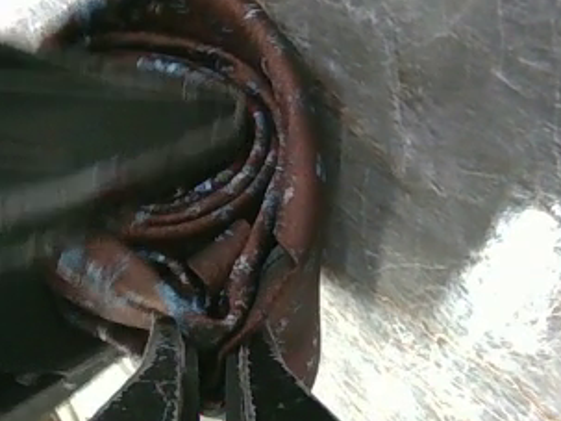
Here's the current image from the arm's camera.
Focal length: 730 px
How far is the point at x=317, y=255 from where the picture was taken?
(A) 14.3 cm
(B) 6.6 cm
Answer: (A) 14.3 cm
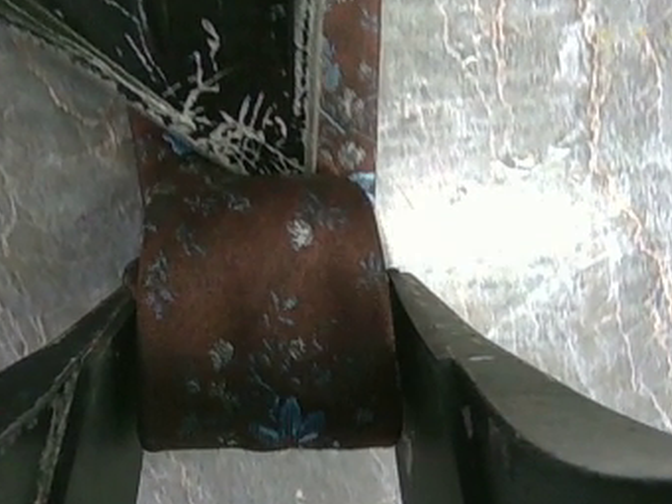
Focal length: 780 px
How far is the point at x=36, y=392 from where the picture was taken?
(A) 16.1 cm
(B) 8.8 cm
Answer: (B) 8.8 cm
